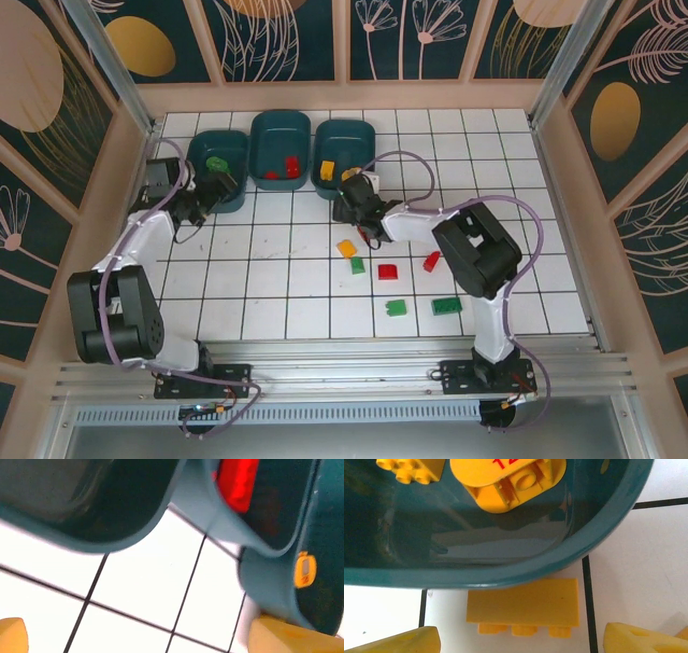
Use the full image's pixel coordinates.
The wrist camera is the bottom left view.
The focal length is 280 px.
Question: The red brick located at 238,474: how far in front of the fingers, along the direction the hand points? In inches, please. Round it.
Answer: 8 inches from the fingertips.

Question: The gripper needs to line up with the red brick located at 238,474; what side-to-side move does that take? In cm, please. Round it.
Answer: Probably 10 centimetres right.

